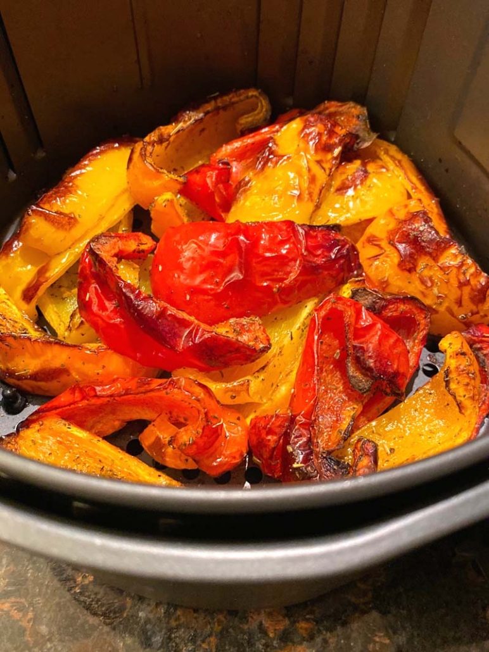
How wide is the roasted bell pepper at (x=165, y=413) where the fingers would close on it in centimetres? Return JSON. Answer: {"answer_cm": 2.9}
I want to know how far the roasted bell pepper at (x=165, y=413) is from the camera. Answer in centimetres. Return JSON. Answer: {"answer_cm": 32.3}
